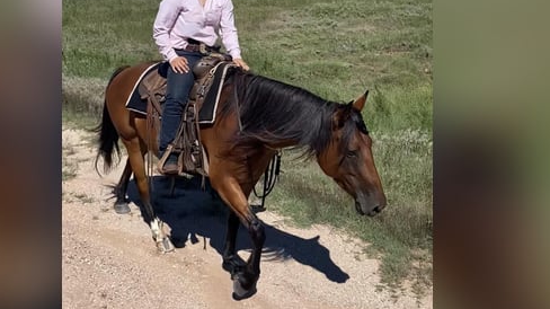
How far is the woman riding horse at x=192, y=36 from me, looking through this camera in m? About 3.9 m
